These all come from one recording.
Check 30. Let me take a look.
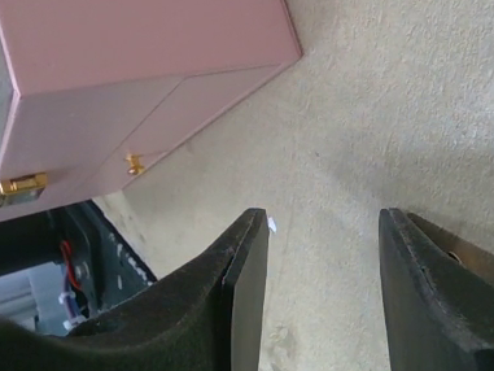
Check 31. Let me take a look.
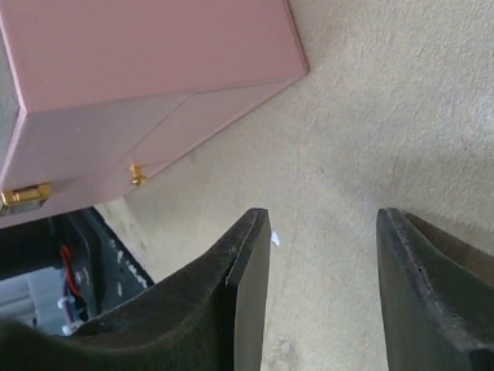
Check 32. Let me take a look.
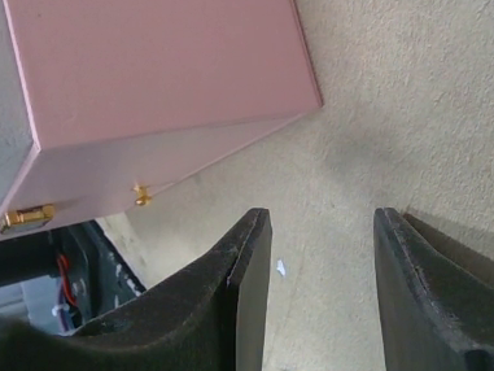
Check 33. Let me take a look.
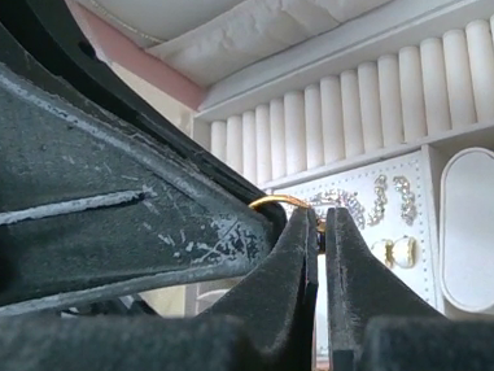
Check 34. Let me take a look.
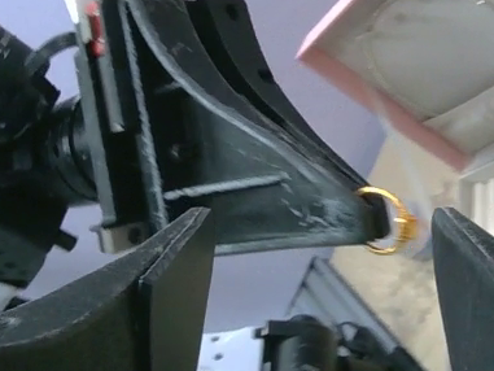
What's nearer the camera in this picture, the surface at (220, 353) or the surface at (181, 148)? the surface at (181, 148)
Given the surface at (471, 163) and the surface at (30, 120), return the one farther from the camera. the surface at (471, 163)
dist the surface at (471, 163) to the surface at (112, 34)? 0.329 meters
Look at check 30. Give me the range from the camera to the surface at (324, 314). 0.192 meters
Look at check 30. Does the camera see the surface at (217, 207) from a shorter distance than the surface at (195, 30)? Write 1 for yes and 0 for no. 0
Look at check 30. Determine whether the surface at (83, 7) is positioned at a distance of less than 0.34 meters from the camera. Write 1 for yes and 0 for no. 1
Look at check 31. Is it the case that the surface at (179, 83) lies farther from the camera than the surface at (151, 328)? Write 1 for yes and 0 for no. 1
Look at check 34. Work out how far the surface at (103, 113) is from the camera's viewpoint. 0.218 meters
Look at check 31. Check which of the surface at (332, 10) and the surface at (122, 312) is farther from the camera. the surface at (332, 10)
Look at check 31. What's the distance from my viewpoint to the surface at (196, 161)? 0.255 meters
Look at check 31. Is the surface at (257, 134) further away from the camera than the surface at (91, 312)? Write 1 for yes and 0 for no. 0
